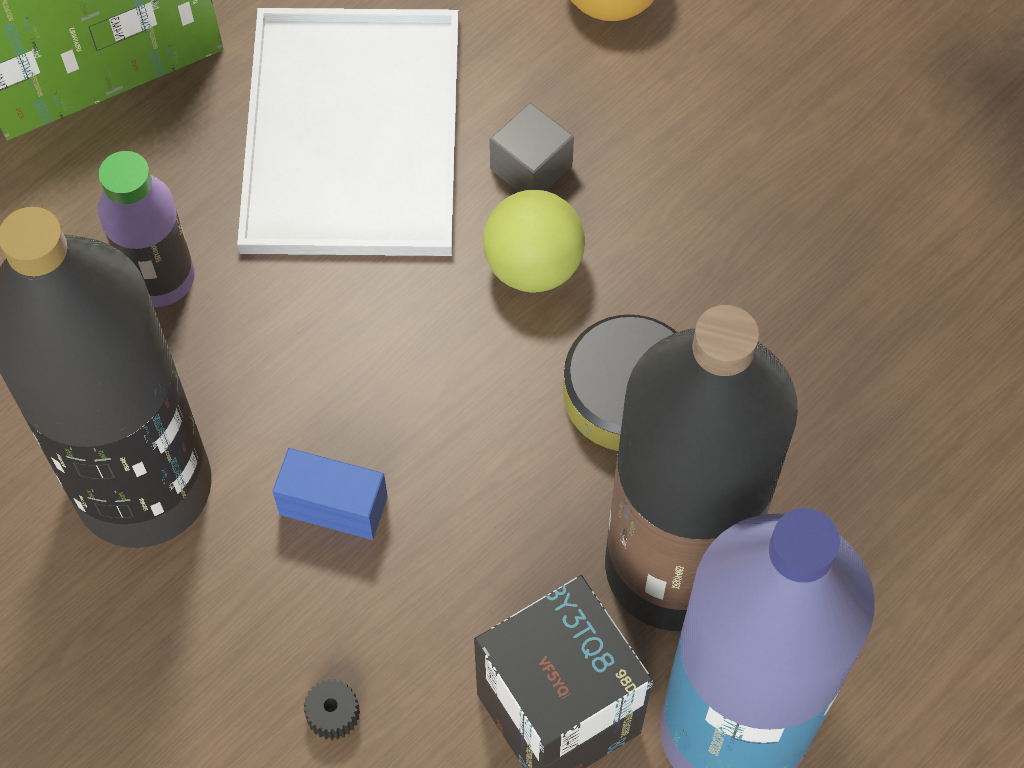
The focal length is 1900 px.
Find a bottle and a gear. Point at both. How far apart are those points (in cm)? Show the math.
Bottle: pixel (765, 643), depth: about 89.0 cm
Gear: pixel (327, 700), depth: about 112.2 cm
Offset in the image plane: about 23.7 cm
Depth offset = 112.2 - 89.0 = 23.2 cm
Total distance = sqrt(offset in the image plane^2 + depth offset^2) = sqrt(23.7^2 + 23.2^2) = 33.2 cm
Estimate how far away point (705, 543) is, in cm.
102.3
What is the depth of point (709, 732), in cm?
101.1
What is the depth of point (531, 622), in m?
1.045
